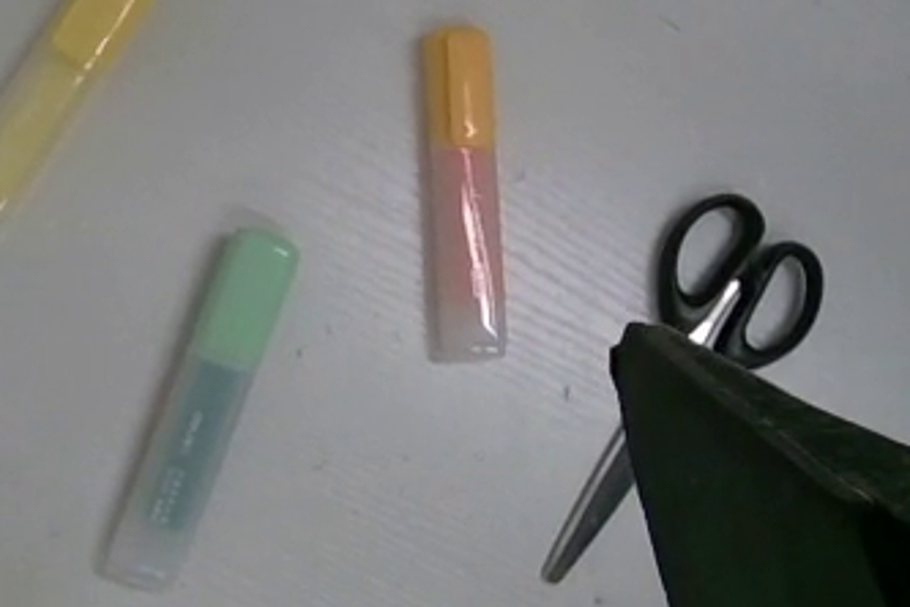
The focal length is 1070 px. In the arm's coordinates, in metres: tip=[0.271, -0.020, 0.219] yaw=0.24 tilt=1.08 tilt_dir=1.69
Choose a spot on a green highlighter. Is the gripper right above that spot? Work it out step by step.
Green highlighter: pixel (200, 408)
Where the gripper would land: (182, 390)
Gap right in the image ≈ 0.006 m
Gap up in the image ≈ -0.006 m
Image right, in the arm's axes = (cos(yaw), sin(yaw)) = (cos(0.24), sin(0.24)) = (0.971, 0.238)
Image up, in the arm's axes = (-sin(yaw), cos(yaw)) = (-0.238, 0.971)
Move = gap right × image right + gap up × image up = 0.006 × (0.971, 0.238) + (-0.006) × (-0.238, 0.971) = (0.007, -0.004) m
New position = tip + move = (0.271, -0.020) + (0.007, -0.004) = (0.278, -0.024) m
Length of the move = √(0.007² + (-0.004)²) = 0.008 m
Lined up (within 0.02 m)? 0.008 < 0.02, so yes
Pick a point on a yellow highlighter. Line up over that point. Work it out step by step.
Yellow highlighter: pixel (36, 102)
Where the gripper would land: (182, 390)
Gap right in the image ≈ -0.048 m
Gap up in the image ≈ 0.092 m
Image right, in the arm's axes = (cos(yaw), sin(yaw)) = (cos(0.24), sin(0.24)) = (0.971, 0.238)
Image up, in the arm's axes = (-sin(yaw), cos(yaw)) = (-0.238, 0.971)
Move = gap right × image right + gap up × image up = -0.048 × (0.971, 0.238) + 0.092 × (-0.238, 0.971) = (-0.069, 0.078) m
New position = tip + move = (0.271, -0.020) + (-0.069, 0.078) = (0.202, 0.058) m
Length of the move = √((-0.069)² + 0.078²) = 0.104 m
Lined up to begin with (within 0.02 m)? 0.104 ≥ 0.02, so no
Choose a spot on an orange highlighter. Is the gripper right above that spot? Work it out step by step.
Orange highlighter: pixel (460, 190)
Where the gripper would land: (182, 390)
Gap right in the image ≈ 0.095 m
Gap up in the image ≈ 0.069 m
Image right, in the arm's axes = (cos(yaw), sin(yaw)) = (cos(0.24), sin(0.24)) = (0.971, 0.238)
Image up, in the arm's axes = (-sin(yaw), cos(yaw)) = (-0.238, 0.971)
Move = gap right × image right + gap up × image up = 0.095 × (0.971, 0.238) + 0.069 × (-0.238, 0.971) = (0.076, 0.090) m
New position = tip + move = (0.271, -0.020) + (0.076, 0.090) = (0.347, 0.070) m
Length of the move = √(0.076² + 0.090²) = 0.118 m
Lined up (within 0.02 m)? 0.118 ≥ 0.02, so no
